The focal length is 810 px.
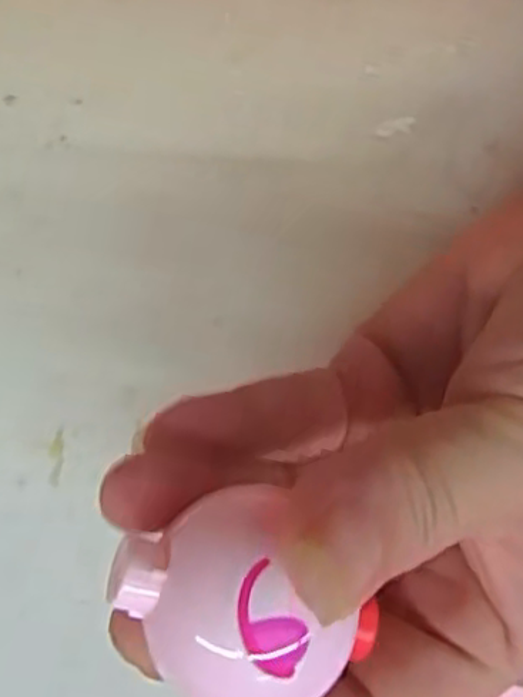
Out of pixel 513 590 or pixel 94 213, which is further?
pixel 94 213

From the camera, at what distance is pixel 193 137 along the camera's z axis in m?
0.221

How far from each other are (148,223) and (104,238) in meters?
0.013

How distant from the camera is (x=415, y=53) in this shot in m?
0.222

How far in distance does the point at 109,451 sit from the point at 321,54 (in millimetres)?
123

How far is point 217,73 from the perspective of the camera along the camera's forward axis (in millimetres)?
221

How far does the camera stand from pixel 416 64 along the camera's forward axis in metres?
0.221

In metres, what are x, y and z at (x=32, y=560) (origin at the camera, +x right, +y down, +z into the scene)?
(-0.058, 0.052, 0.217)

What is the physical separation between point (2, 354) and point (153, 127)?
0.243 feet

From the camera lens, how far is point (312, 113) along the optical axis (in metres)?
0.220

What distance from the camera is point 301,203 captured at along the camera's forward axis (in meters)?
0.219

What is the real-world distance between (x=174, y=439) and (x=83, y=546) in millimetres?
78

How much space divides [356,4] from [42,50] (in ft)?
0.301

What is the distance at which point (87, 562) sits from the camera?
21.7 centimetres

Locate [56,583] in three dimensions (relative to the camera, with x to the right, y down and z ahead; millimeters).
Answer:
(-52, 58, 216)

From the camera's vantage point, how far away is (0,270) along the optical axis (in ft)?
0.723

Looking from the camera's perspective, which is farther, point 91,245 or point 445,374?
point 91,245

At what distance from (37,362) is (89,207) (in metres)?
0.044

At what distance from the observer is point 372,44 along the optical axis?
0.221m

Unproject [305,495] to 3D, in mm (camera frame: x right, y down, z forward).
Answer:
(7, 22, 128)
